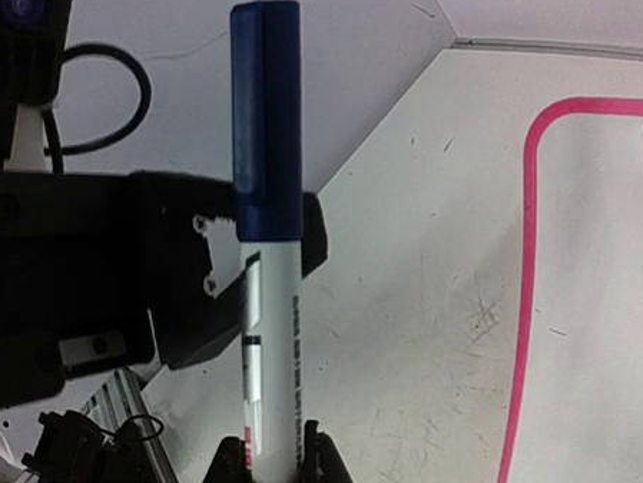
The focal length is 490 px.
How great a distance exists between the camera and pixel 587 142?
0.17m

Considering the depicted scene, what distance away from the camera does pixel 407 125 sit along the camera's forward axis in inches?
26.91

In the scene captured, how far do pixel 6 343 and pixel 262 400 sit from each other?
8.2 centimetres

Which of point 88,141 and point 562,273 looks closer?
point 562,273

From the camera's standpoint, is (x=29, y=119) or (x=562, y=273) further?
(x=562, y=273)

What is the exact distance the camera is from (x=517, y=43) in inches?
26.20

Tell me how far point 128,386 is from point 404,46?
2.188 feet

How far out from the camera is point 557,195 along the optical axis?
0.605 feet

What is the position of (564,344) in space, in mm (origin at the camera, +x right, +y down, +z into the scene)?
(109, 47, 199)

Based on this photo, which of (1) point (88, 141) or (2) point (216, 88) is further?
(2) point (216, 88)

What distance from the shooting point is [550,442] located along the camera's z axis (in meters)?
0.22

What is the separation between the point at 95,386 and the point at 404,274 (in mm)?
483

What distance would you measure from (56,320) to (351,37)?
25.76 inches

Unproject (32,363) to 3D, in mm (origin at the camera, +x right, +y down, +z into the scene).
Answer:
(-78, 35, 117)

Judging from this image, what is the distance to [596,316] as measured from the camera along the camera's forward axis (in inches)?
7.23

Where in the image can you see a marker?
[274, 337]

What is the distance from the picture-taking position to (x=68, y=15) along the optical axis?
0.442ft

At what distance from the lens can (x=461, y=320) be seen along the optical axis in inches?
17.36
